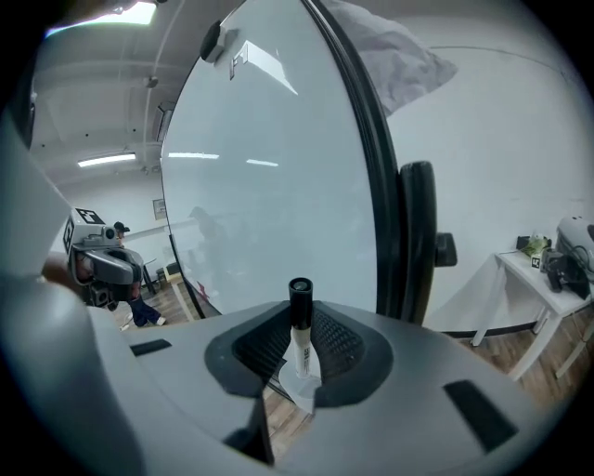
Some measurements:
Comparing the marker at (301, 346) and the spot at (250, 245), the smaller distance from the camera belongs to the marker at (301, 346).
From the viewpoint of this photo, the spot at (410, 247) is 7.8 cm away.
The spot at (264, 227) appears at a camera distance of 16.8 cm.
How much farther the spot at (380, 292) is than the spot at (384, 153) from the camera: 2.5 cm.
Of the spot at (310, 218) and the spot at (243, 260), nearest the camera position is the spot at (310, 218).
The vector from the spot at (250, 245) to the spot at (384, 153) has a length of 18.9 cm.
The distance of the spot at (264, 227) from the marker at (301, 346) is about 13.4 cm.
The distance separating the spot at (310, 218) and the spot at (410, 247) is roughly 8.4 cm.
